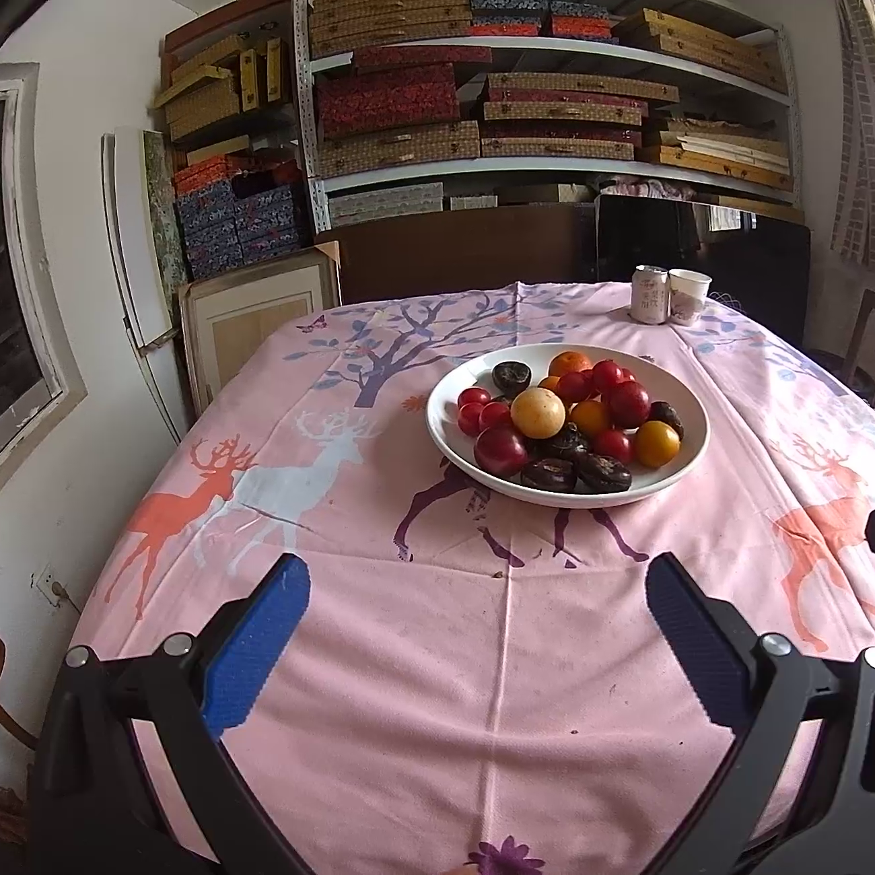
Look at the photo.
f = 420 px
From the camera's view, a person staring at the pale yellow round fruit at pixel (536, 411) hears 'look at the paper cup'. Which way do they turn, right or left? right
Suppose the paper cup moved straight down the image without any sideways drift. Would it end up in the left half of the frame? no
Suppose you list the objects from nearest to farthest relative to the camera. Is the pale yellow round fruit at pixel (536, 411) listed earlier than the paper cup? yes
